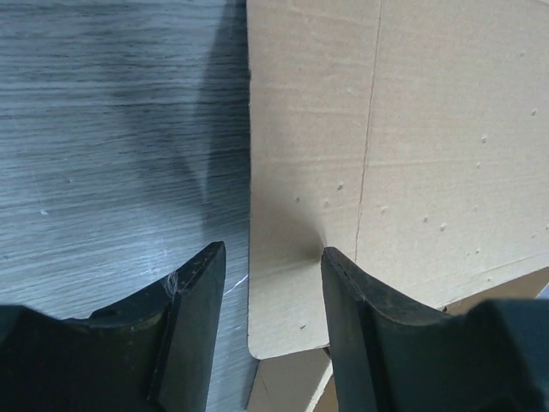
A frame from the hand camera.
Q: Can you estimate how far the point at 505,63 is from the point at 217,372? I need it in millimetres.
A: 274 millimetres.
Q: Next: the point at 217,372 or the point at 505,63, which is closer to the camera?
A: The point at 505,63.
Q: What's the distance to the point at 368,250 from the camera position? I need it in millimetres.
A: 170 millimetres.
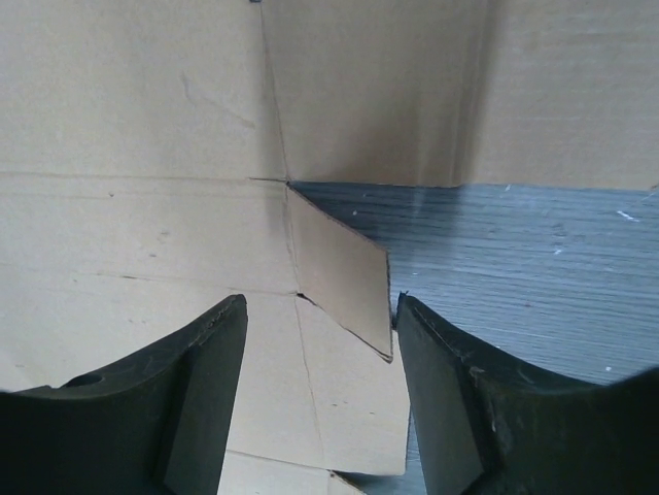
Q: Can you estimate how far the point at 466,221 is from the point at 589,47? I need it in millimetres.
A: 63 millimetres.
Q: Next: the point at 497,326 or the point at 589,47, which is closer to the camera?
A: The point at 589,47.
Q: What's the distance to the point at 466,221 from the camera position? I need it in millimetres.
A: 151 millimetres.
